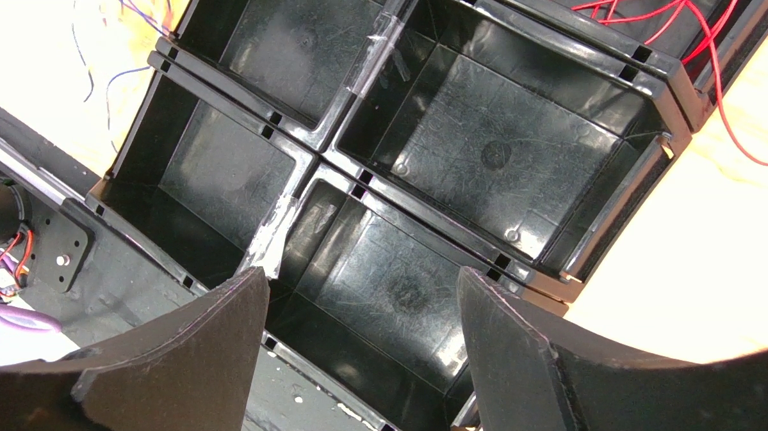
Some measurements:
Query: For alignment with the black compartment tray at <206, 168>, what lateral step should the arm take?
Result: left 133 millimetres
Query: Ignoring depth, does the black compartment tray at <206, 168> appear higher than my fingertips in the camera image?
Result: yes
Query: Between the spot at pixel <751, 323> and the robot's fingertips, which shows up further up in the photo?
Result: the robot's fingertips
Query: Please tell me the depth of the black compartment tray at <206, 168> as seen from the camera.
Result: 352 millimetres
